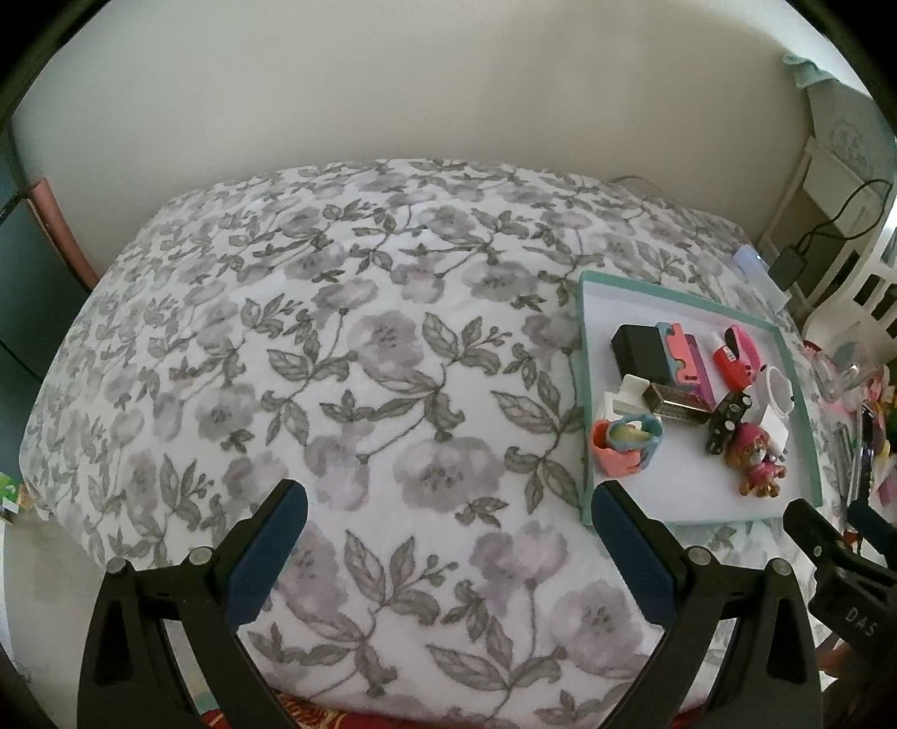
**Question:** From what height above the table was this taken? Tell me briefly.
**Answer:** The camera is at 24.0 cm.

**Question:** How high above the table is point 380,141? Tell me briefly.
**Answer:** It's 2.5 cm up.

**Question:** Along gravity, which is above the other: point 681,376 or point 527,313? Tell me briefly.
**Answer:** Point 681,376 is higher.

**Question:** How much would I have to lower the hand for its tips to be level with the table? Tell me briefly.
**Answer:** The tips are 10.9 cm up.

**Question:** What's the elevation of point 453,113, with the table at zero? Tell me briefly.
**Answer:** It's 7.6 cm up.

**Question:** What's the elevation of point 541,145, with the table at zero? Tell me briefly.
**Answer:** Its height is 3.2 cm.

